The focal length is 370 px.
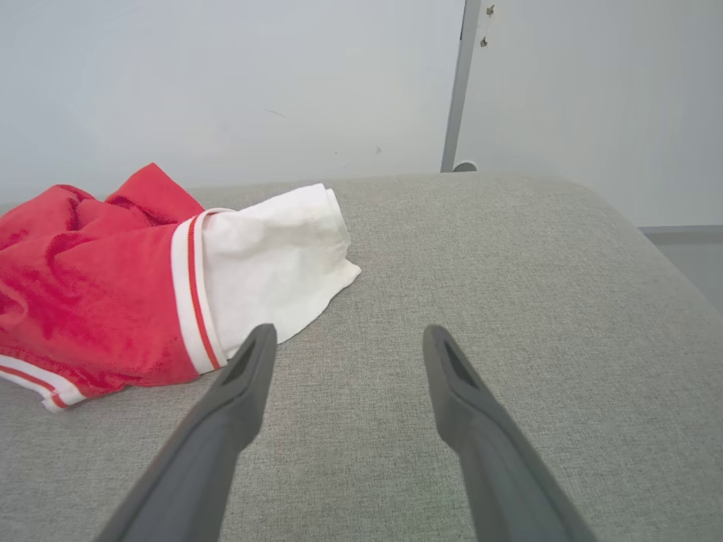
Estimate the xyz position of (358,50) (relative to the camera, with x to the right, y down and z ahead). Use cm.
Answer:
(-0.5, -28.4, 47.3)

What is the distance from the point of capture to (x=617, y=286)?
292 mm

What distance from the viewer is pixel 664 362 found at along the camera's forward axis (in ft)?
0.800

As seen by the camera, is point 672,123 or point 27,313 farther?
point 672,123

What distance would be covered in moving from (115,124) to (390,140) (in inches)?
15.47

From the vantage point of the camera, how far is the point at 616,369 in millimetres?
239

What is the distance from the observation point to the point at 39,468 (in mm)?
185

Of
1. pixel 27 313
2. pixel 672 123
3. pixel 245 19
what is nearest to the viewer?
pixel 27 313

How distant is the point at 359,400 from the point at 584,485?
0.400 feet

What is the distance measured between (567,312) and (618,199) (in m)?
0.578

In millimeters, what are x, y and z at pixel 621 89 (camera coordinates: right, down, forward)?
(399, -278, 575)

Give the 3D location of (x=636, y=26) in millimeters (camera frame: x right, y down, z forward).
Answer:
(383, -341, 516)

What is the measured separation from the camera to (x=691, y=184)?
2.324 ft

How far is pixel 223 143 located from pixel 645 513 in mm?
578

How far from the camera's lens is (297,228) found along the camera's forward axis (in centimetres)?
23.6

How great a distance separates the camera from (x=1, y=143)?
48.8 cm

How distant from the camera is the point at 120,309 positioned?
21.3cm

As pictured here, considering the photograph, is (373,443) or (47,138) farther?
(47,138)

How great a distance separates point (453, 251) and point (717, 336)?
0.623 ft

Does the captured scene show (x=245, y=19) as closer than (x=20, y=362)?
No

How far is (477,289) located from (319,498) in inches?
6.90

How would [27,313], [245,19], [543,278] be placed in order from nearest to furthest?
1. [27,313]
2. [543,278]
3. [245,19]

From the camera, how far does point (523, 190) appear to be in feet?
1.293
